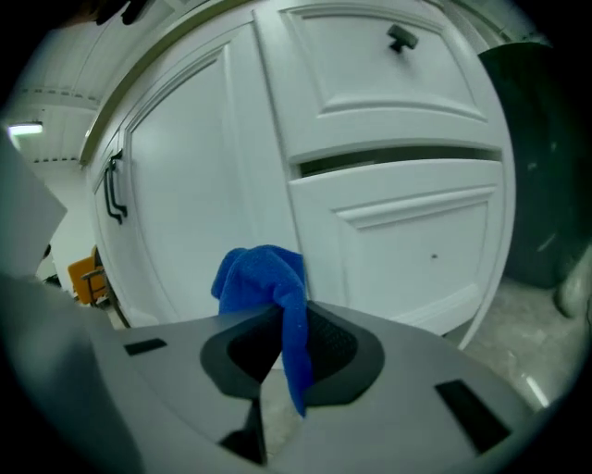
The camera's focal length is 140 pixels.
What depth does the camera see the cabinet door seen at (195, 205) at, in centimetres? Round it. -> 13 centimeters
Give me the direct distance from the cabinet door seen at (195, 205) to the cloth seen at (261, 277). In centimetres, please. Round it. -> 11 centimeters
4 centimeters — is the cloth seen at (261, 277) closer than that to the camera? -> no
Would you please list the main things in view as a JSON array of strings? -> ["gripper", "blue cloth", "white cabinet", "drawers", "black handles", "black drawer knob", "ceiling light", "orange chair-like object", "large dark object", "floor"]
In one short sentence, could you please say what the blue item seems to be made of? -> It seems to be made of soft fabric.
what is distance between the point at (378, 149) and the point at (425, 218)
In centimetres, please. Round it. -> 8 centimeters
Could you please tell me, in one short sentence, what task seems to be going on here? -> The gripper is holding a blue cloth in front of a white cabinet, perhaps to wipe it.
